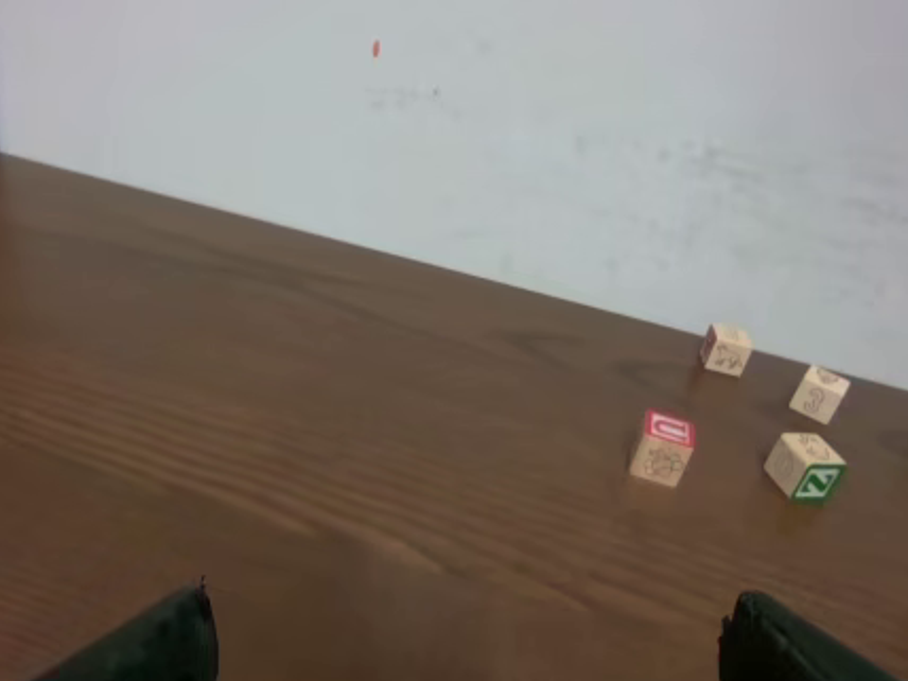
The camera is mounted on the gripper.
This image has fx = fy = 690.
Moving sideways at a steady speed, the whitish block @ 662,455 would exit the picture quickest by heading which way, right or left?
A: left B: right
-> B: right
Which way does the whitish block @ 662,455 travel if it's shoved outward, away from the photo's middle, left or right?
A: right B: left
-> A: right
